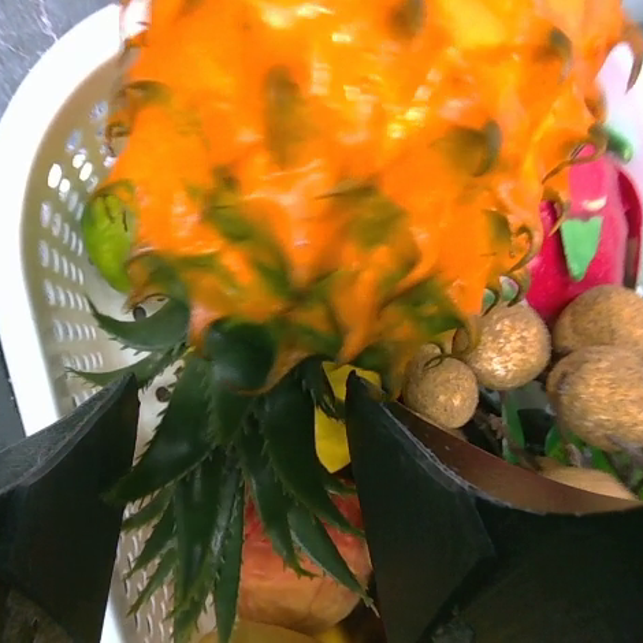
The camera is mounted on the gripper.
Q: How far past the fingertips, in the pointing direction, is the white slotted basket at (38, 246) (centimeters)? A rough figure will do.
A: 3 cm
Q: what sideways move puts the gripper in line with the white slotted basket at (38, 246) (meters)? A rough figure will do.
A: left by 0.06 m
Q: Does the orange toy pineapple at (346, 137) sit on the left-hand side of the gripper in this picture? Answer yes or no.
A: no
